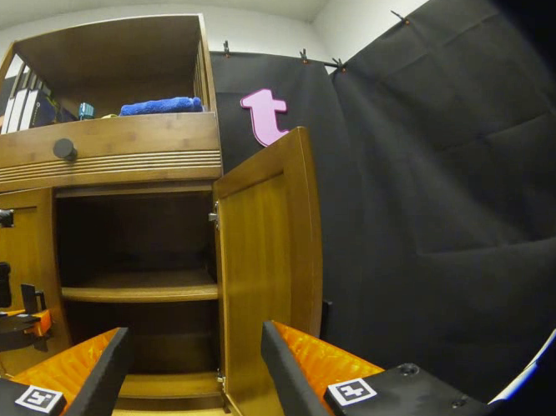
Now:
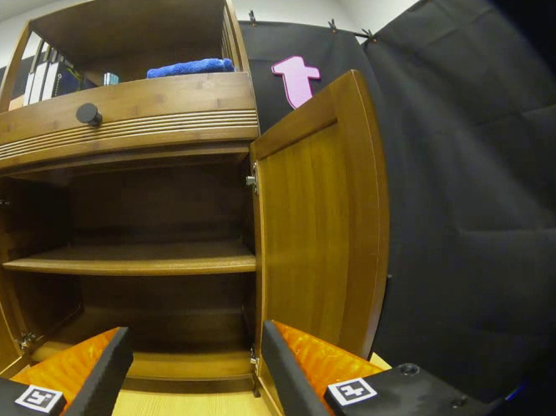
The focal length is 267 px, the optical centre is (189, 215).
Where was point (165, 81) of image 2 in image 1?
[137, 119]
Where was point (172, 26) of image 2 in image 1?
[148, 58]
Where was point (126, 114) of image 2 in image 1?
[100, 151]
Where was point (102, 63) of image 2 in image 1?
[79, 90]
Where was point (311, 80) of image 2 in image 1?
[278, 113]
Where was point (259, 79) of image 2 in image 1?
[227, 114]
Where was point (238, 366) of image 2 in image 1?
[207, 385]
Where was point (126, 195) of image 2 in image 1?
[97, 223]
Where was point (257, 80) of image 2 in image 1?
[225, 117]
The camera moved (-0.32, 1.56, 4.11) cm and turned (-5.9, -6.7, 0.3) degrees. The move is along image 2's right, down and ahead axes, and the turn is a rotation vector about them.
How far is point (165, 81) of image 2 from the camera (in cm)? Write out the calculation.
Match in image 1: (137, 119)
Lens distortion: too large to triangulate
Estimated depth ~ 42.5 cm
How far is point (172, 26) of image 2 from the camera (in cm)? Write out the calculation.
Match in image 1: (148, 58)
Lens distortion: too large to triangulate
Estimated depth ~ 66.5 cm
